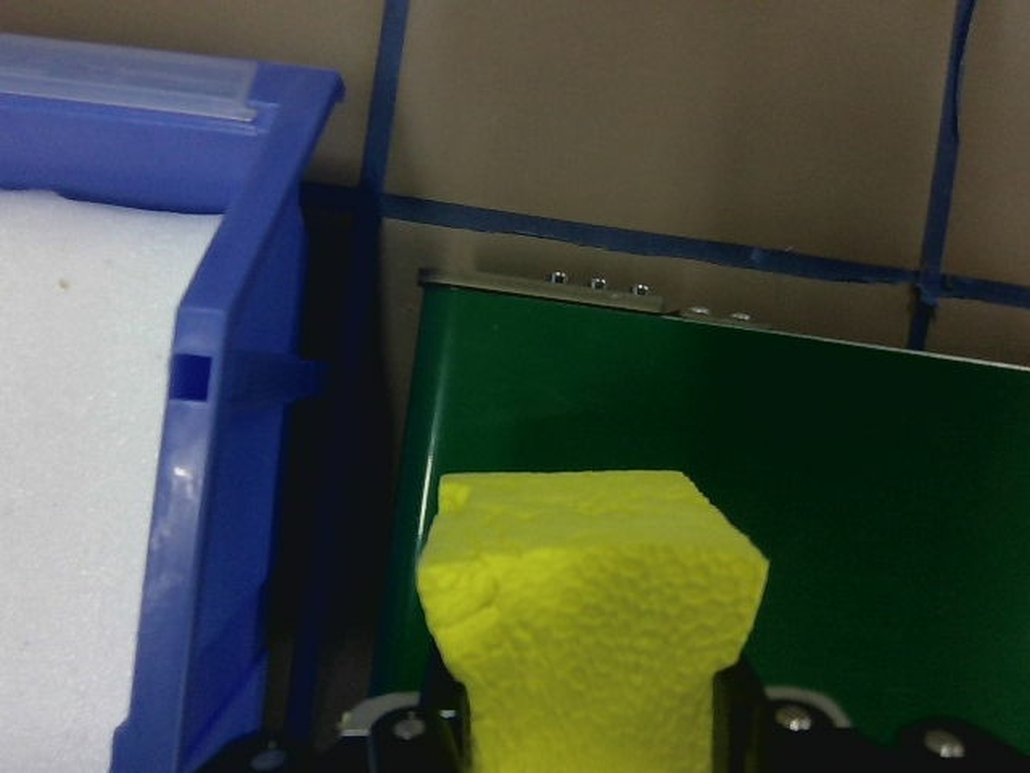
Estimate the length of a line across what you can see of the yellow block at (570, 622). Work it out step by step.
True span ≈ 5.7 cm
Edge pixels: (428, 622), (752, 622)
Span in pixels = 752 − 428 = 324 px
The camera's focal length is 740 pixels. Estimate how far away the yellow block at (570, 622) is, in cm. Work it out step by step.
Depth = focal length × true span ÷ span in pixels = 740 × 5.7 ÷ 324 = 13.0 cm
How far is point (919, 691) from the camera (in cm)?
25.2
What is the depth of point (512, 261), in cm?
30.9
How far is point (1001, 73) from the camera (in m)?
0.322
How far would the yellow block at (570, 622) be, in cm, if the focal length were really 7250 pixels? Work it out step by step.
Depth = focal length × true span ÷ span in pixels = 7250 × 5.7 ÷ 324 = 127.5 cm
